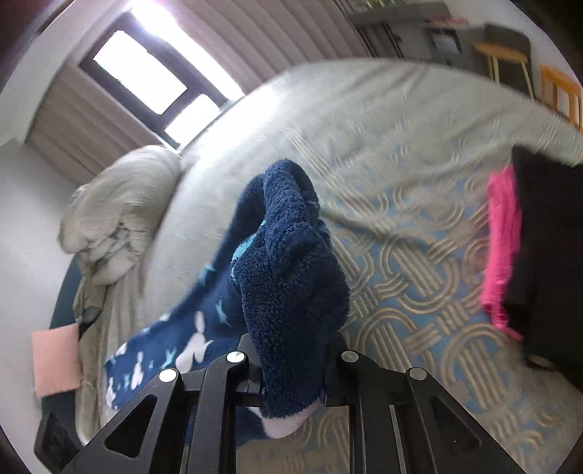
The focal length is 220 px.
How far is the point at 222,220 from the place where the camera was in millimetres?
470

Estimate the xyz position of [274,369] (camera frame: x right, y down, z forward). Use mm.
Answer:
(-6, 40, 70)

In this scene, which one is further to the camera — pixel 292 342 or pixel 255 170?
pixel 255 170

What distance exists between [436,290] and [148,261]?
2.571ft

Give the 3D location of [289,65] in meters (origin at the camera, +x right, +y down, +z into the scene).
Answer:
(-0.017, -1.599, 1.389)

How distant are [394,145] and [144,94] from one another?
260.0 cm

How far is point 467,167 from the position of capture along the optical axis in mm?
201

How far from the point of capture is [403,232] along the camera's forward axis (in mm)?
225

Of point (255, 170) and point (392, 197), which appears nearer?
point (392, 197)

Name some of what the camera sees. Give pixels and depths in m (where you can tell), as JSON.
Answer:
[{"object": "pants", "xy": [292, 274], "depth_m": 0.080}, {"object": "folded pink garment", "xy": [503, 255]}, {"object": "bed cover", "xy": [419, 274], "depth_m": 0.195}]

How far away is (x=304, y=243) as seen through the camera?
3.26 inches

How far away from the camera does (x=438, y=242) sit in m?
0.195

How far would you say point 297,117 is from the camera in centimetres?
51.6

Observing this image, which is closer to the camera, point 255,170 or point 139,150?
point 255,170

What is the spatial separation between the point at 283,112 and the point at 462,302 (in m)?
0.676

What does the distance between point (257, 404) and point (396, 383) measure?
0.051 meters

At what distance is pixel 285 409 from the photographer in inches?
2.65

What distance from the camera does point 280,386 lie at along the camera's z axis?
6.8 cm
